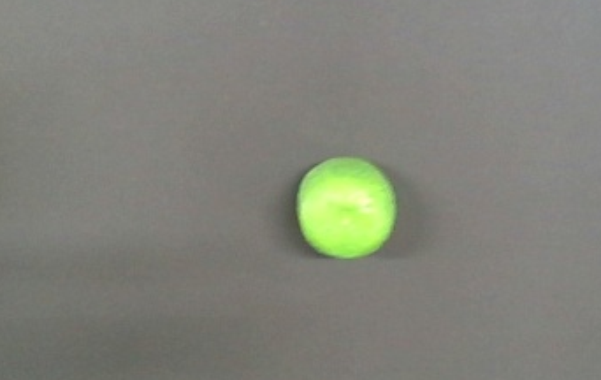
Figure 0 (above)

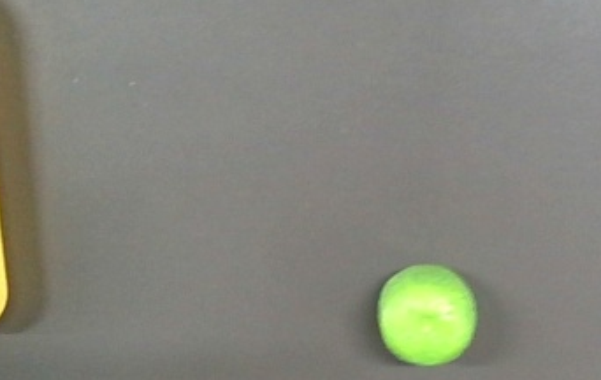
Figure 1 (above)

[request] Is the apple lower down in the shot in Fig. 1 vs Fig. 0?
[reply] yes
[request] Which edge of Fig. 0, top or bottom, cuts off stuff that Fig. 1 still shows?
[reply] top
